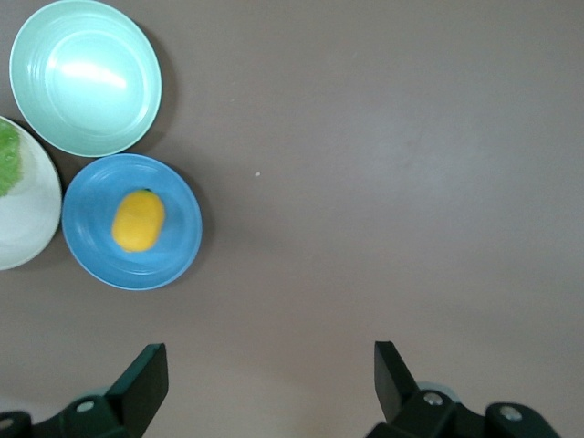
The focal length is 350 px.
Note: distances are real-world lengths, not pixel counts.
Q: how far is it pixel column 287, row 408 to pixel column 568, row 109
A: ~61.8 cm
Q: how far is it pixel column 384, row 201 to pixel column 161, row 119
A: ~34.0 cm
Q: how far is it pixel column 485, row 182 to pixel column 163, row 234
A: ~47.6 cm
Q: Are the camera and pixel column 161, row 119 more than 30 cm apart?
A: yes
Q: Is pixel column 287, row 408 more remote from the camera than pixel column 568, row 109?
A: yes
Q: For this image, determine the depth of pixel column 537, row 168.
A: ~50.5 cm
